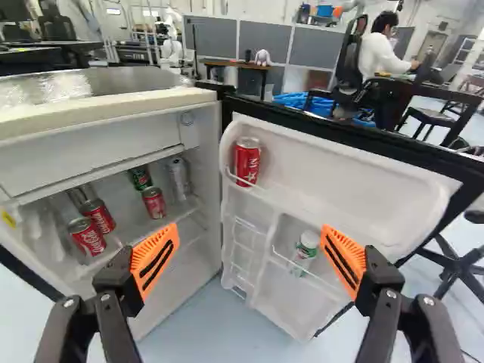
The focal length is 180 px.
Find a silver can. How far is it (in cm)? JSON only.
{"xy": [177, 165], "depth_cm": 59.3}
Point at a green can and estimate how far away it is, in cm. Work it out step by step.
Location: (140, 174)
Edge pixels: (132, 180), (149, 175)
Span in the image = √((149 − 132)² + (180 − 175)²) = 18 px
Real span ≈ 6.3 cm
Distance from the camera = focal length × real span / span in the image = 180 × 6.3 / 18 = 63.0 cm
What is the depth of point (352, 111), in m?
2.087
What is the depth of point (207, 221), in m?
0.745
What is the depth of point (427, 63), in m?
1.478
